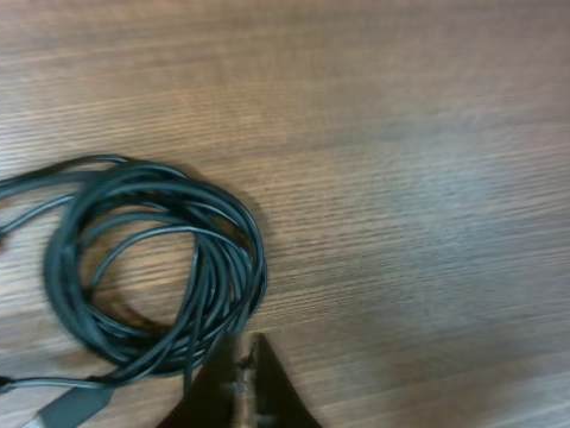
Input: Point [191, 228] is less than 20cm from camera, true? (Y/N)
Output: Y
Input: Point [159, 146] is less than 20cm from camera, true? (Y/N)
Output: Y
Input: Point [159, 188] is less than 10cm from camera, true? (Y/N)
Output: N
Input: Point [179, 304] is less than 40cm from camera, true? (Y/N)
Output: Y
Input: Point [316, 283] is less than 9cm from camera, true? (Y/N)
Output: N
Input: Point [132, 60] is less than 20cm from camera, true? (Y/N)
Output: Y
